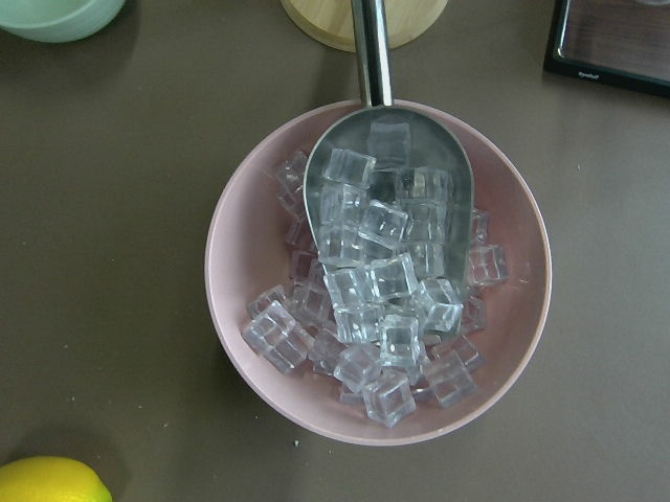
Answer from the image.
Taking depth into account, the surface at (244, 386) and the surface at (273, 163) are 171mm apart.
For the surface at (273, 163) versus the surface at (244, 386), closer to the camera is the surface at (273, 163).
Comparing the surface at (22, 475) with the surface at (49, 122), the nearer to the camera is the surface at (22, 475).
